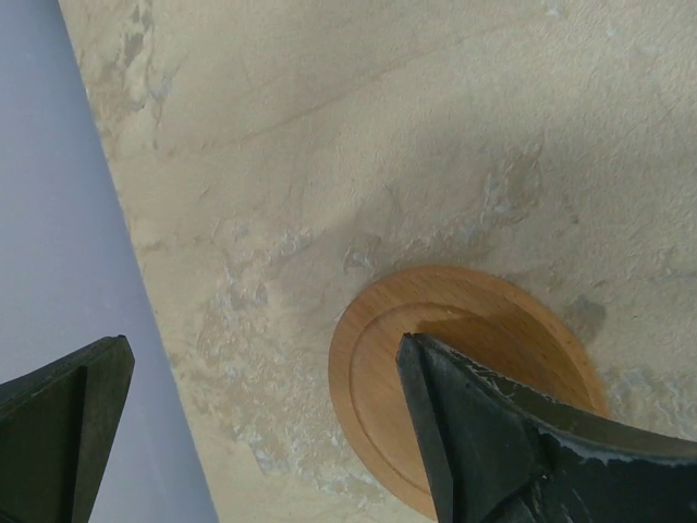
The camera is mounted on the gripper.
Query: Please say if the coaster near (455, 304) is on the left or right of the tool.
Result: Right
